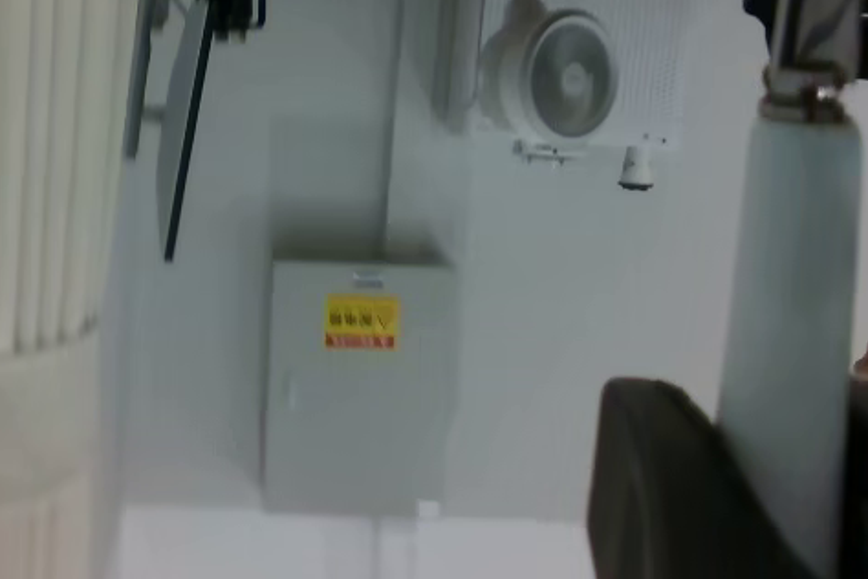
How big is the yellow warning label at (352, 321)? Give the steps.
Physical span ≈ 13.8 cm
Opposite edges: (326, 320), (398, 323)
Span in the image = √((398 - 326)² + (323 - 320)²) = 72 px
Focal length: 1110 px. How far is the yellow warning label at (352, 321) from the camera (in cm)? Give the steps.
Distance = focal length × physical span / span in the image = 1110 × 13.8 / 72 = 212.8 cm
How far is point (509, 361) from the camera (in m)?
2.188
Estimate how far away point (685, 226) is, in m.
2.156
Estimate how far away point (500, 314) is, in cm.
217.7
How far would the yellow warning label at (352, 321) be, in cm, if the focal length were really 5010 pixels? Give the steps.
Distance = focal length × physical span / span in the image = 5010 × 13.8 / 72 = 960.2 cm
